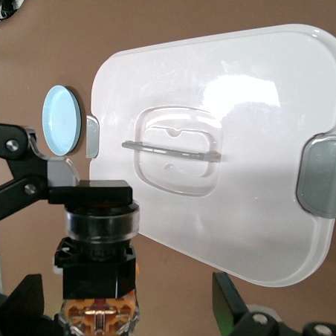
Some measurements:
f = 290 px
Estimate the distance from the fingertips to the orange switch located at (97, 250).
3.5 centimetres

